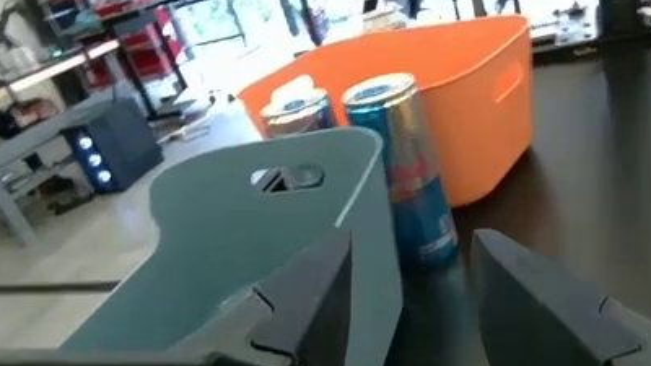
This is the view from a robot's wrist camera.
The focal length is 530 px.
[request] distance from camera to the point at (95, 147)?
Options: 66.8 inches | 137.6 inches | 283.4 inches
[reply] 137.6 inches
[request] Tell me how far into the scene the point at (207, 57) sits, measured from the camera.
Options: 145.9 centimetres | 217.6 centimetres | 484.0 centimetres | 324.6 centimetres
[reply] 484.0 centimetres
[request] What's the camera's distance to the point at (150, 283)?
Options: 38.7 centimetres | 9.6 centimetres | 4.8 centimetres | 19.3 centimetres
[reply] 38.7 centimetres
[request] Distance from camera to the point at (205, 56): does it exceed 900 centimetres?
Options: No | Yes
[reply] No
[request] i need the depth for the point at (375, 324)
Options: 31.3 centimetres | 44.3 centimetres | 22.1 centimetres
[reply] 31.3 centimetres
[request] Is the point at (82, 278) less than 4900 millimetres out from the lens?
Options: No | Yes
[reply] Yes
